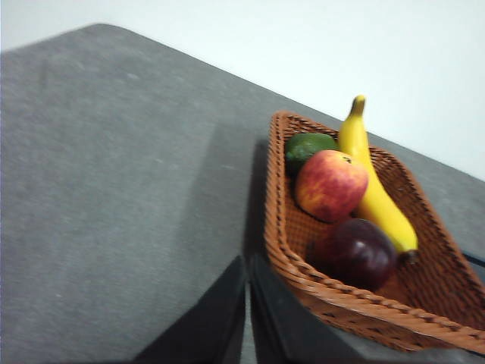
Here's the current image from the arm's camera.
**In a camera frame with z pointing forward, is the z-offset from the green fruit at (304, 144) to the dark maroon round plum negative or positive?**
negative

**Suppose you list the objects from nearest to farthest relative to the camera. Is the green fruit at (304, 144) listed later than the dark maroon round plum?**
yes

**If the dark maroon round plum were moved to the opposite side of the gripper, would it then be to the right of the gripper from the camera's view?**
no

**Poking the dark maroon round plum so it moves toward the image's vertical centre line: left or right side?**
right

